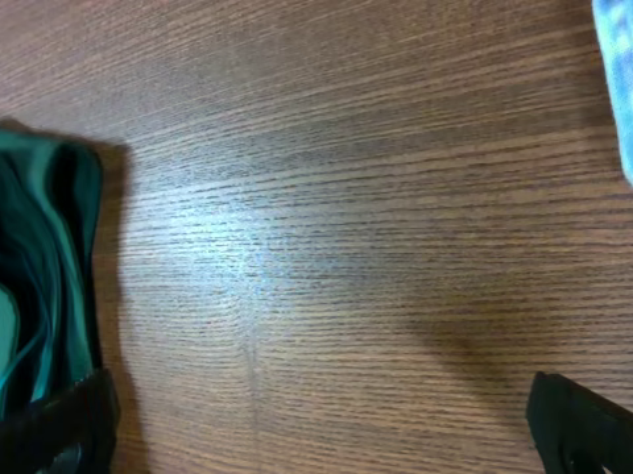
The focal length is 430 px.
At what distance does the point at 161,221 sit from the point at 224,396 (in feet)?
0.259

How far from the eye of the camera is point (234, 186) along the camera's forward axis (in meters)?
0.170

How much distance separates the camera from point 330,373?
15.3cm

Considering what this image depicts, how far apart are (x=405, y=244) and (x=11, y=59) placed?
0.781 feet

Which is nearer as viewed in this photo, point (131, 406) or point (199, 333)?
point (199, 333)

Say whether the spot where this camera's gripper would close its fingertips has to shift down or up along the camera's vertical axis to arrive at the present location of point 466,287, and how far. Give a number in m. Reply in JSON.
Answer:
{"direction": "up", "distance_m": 0.019}

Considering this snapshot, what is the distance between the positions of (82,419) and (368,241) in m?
0.094

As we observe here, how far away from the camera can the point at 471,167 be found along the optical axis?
0.128m

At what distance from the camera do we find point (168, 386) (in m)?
0.190

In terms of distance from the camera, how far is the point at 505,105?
12.3 centimetres

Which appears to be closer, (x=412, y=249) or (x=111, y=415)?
(x=111, y=415)

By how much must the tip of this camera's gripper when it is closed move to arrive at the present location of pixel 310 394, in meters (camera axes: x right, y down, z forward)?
(-0.006, 0.023, 0.062)

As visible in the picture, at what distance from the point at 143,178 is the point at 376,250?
113mm

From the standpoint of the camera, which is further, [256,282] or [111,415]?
[256,282]

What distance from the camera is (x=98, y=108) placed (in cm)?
20.5

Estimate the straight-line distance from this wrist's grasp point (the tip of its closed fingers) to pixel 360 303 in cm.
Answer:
5.5

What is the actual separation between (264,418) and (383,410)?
50 millimetres

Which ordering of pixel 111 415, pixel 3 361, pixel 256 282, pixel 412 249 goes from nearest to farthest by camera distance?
pixel 111 415, pixel 412 249, pixel 256 282, pixel 3 361

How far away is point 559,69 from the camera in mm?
116

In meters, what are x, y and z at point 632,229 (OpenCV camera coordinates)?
(0.084, -0.002, 0.110)

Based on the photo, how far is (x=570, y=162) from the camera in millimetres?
116

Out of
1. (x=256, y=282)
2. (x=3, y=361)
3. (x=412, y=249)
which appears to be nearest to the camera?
(x=412, y=249)

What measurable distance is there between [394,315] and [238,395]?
7.5cm

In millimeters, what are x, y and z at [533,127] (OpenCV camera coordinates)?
(63, -32, 120)

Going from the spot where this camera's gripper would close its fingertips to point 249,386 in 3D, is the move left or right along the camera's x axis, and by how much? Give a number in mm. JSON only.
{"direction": "left", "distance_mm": 30}

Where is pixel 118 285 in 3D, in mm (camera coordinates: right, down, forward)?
(-92, 22, 203)

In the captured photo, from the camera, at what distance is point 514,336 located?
0.407 ft
